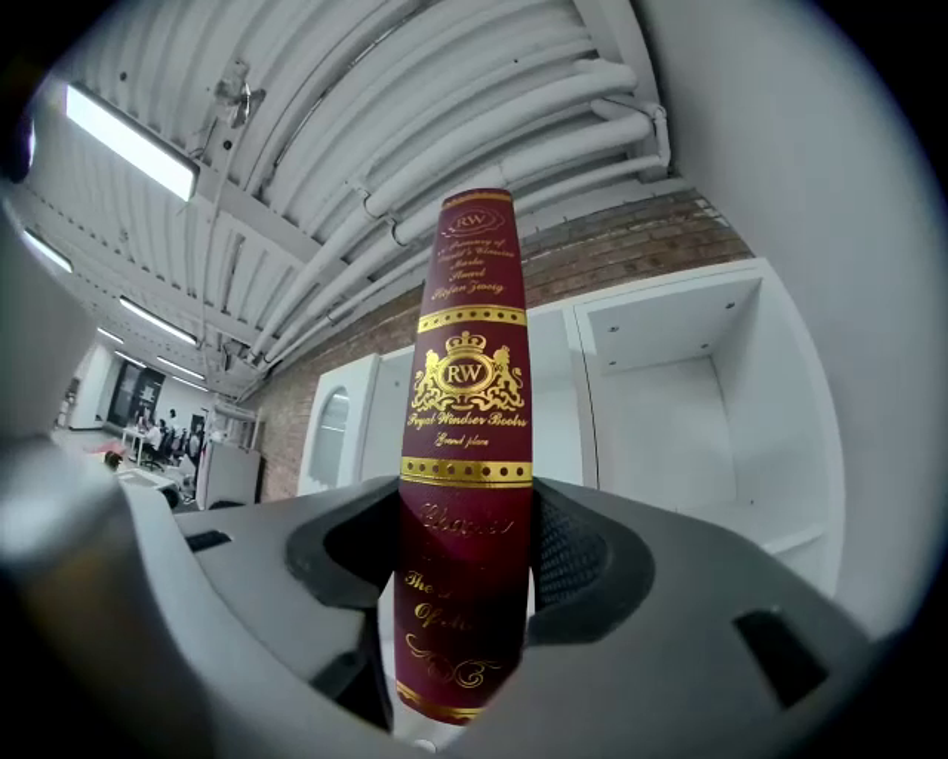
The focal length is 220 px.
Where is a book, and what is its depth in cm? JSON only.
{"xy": [465, 446], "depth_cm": 7.3}
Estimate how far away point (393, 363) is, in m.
0.493
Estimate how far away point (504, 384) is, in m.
0.080
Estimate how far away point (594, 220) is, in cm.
69.0
